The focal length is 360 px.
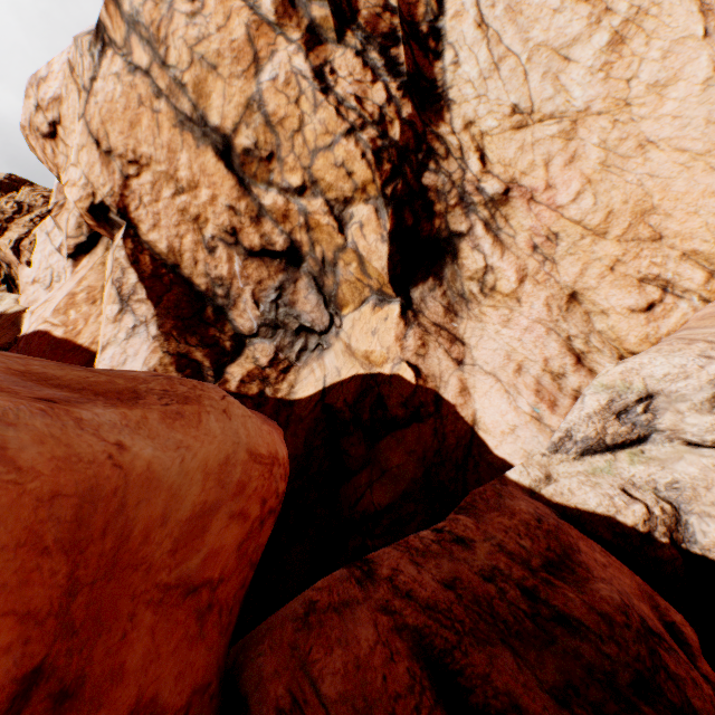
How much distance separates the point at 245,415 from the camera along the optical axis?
6.49 meters

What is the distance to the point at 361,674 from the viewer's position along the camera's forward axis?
4738 millimetres

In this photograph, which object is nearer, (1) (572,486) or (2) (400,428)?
(1) (572,486)

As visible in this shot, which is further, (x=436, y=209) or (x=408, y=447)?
(x=436, y=209)

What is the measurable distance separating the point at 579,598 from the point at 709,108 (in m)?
15.2

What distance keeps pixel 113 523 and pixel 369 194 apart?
1167 centimetres

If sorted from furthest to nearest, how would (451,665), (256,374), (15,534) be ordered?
1. (256,374)
2. (451,665)
3. (15,534)

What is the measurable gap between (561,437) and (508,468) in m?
1.62

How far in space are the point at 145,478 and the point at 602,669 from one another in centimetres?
610

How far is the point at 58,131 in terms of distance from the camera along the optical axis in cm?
1673

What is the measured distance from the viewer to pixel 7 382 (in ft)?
11.8

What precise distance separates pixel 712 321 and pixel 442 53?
12.8 meters

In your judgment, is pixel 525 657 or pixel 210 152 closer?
pixel 525 657

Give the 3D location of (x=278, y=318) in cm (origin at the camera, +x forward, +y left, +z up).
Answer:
(1584, 349, 171)

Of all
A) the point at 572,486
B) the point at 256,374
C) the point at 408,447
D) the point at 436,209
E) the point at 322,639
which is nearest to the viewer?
the point at 322,639

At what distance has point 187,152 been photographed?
541 inches

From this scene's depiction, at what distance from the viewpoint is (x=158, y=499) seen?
4.02 m

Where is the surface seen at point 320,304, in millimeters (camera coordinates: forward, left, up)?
(15211, 1592, 2258)

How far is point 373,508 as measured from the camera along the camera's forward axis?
994 centimetres

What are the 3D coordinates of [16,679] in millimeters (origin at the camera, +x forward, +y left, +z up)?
(2264, 2161, -2041)

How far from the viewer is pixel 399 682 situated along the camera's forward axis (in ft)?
15.0

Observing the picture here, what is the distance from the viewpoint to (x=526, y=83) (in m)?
13.1

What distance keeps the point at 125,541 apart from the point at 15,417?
1594mm
